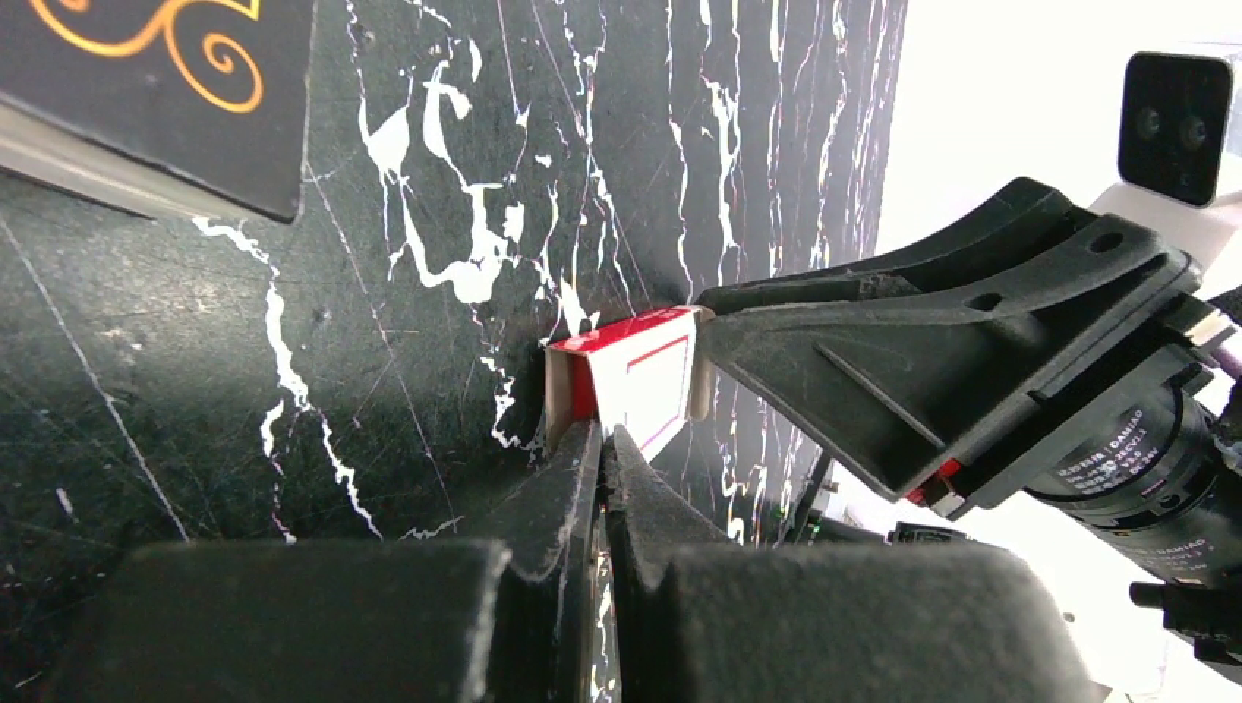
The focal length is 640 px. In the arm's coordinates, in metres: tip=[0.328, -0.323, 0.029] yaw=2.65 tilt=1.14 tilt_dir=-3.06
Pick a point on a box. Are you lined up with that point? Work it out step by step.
Box: pixel (633, 372)
Where the gripper would land, going straight down: (553, 420)
Error right in the picture: about 0.014 m
Error up in the picture: about 0.011 m
Picture right, in the arm's axes = (cos(yaw), sin(yaw)) = (cos(2.65), sin(2.65)) = (-0.882, 0.472)
Picture up, in the arm's axes = (-sin(yaw), cos(yaw)) = (-0.472, -0.882)
Move = error right * picture right + error up * picture up = 0.014 * (-0.882, 0.472) + 0.011 * (-0.472, -0.882) = (-0.018, -0.003) m
Target = tip + move = (0.328, -0.323) + (-0.018, -0.003) = (0.310, -0.326) m
Length of the move = sqrt((-0.018)^2 + (-0.003)^2) = 0.018 m
Lined up (within 0.02 m)? 0.018 < 0.02, so yes
